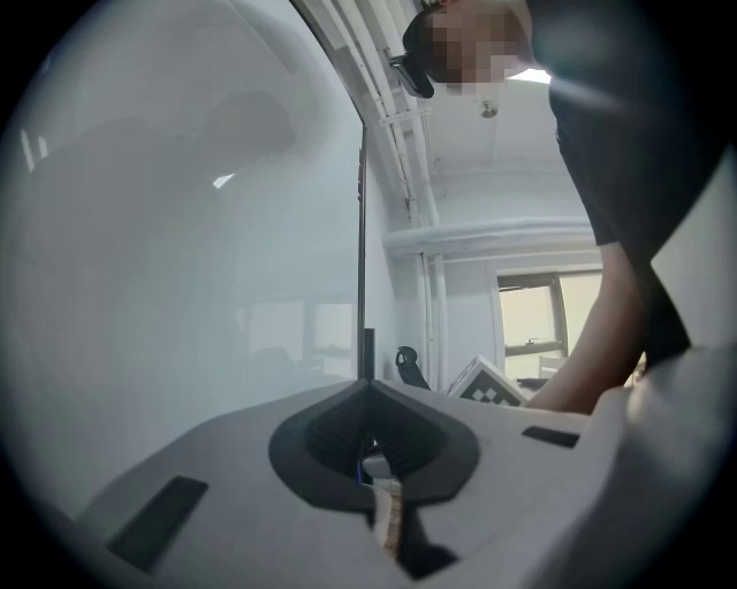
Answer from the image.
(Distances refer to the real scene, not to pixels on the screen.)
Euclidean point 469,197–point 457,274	1.05 meters
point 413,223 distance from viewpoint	2.01 meters
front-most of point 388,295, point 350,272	Point 350,272
